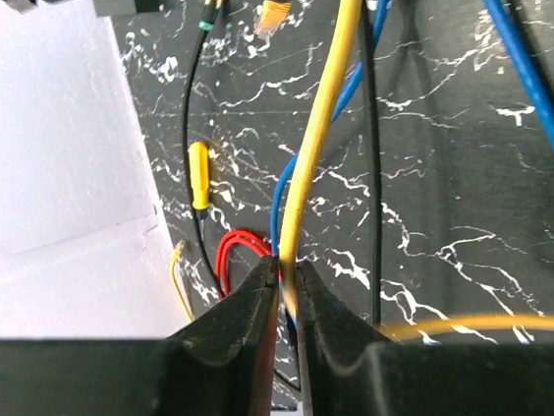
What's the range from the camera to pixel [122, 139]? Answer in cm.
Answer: 66 centimetres.
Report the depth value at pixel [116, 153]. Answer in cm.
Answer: 66 centimetres.
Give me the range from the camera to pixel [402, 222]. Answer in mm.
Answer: 264 millimetres.
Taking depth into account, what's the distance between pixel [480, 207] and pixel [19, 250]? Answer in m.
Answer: 0.62 metres.
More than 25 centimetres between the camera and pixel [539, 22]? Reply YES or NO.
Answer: NO.
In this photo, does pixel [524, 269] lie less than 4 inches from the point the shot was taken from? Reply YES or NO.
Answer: NO.
